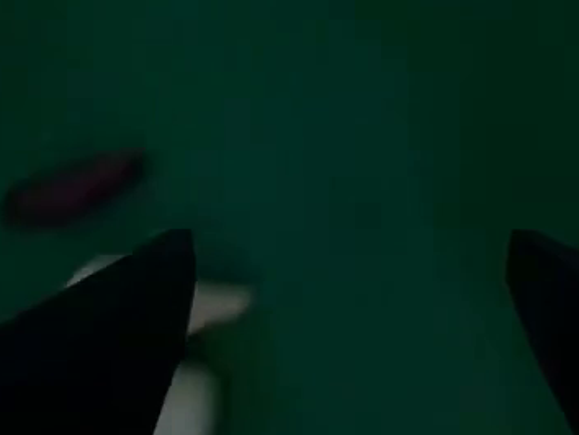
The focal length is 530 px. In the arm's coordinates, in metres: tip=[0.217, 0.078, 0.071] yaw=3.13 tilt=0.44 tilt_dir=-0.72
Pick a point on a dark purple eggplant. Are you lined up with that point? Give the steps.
Dark purple eggplant: pixel (61, 195)
Spot straight below the gripper: (414, 199)
Gap right in the picture ~ -0.140 m
Gap up in the picture ~ -0.004 m
Picture right, in the arm's axes = (cos(yaw), sin(yaw)) = (cos(3.13), sin(3.13)) = (-1.000, 0.012)
Picture up, in the arm's axes = (-sin(yaw), cos(yaw)) = (-0.012, -1.000)
Move = gap right * picture right + gap up * picture up = -0.140 * (-1.000, 0.012) + (-0.004) * (-0.012, -1.000) = (0.140, 0.002) m
Target = tip + move = (0.217, 0.078) + (0.140, 0.002) = (0.357, 0.080) m
Length of the move = sqrt(0.140**2 + 0.002**2) = 0.140 m
Lined up (within 0.02 m)? 0.140 >= 0.02, so no
